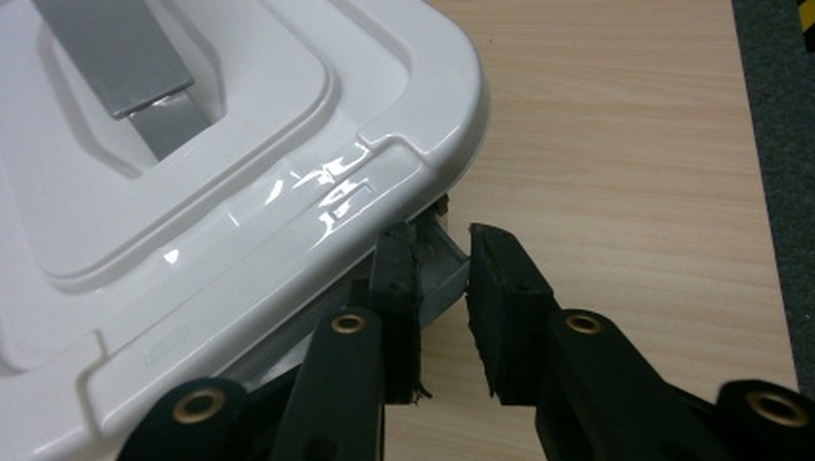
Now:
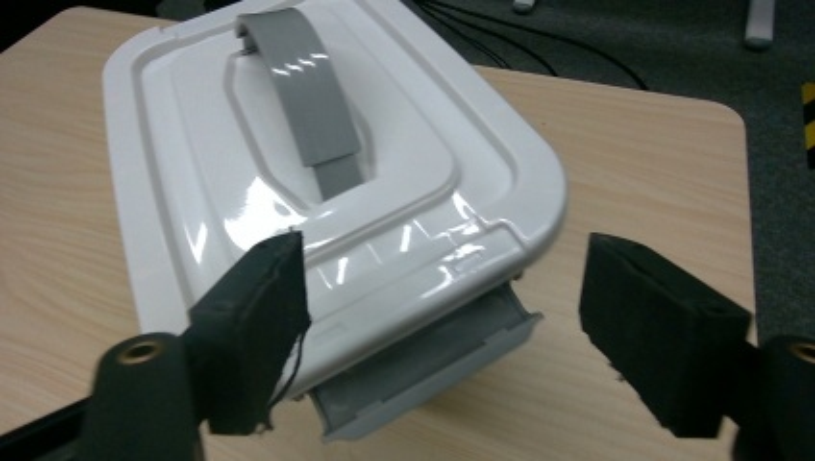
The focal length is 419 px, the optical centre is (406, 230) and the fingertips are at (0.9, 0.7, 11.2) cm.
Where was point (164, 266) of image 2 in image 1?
out of view
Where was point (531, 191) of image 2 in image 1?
[431, 86]
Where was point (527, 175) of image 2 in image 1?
[424, 67]
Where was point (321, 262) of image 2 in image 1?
[166, 241]
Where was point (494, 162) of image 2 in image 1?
[383, 59]
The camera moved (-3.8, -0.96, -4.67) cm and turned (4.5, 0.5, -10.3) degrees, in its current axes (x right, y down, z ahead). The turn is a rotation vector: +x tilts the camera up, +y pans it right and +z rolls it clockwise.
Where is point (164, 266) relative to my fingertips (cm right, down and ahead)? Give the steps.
In image 1: out of view, so can't triangulate
Depth ≈ 16.7 cm
Right of the camera = (x - centre x) * depth / focal length = (164 - 406) * 16.7 / 419 = -9.6 cm
Down from the camera = (y - centre y) * depth / focal length = (266 - 230) * 16.7 / 419 = 1.4 cm
Offset = (right, down, depth) - fingertips = (-9.6, 1.4, 16.7) - (0.9, 0.7, 11.2) = (-10.5, 0.7, 5.5) cm
Between the fingers? no
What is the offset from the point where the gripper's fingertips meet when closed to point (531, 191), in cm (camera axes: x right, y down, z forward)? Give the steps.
In image 1: (431, 86)
Lens distortion: small
Without the rotation = (431, 86) rotated by (-4.5, -0.5, 10.3) degrees = (449, 128)
Parallax in x = 449 - 531 = -82 px
Pixels from centre = 449 - 406 = 43 px
Depth = (focal length * move right - pixels from centre * move ahead) / parallax = (419 * (-3.8) - 43 * (-4.67)) / (-82) = (-1592.2 - (-200.81)) / (-82) = -1391.39 / (-82) = 17.0 cm
Right of the camera = (x - centre x) * depth / focal length = (531 - 406) * 17.0 / 419 = 5.1 cm
Down from the camera = (y - centre y) * depth / focal length = (191 - 230) * 17.0 / 419 = -1.6 cm
Offset = (right, down, depth) - fingertips = (5.1, -1.6, 17.0) - (0.9, 0.7, 11.2) = (4.2, -2.3, 5.8) cm
Between the fingers? no
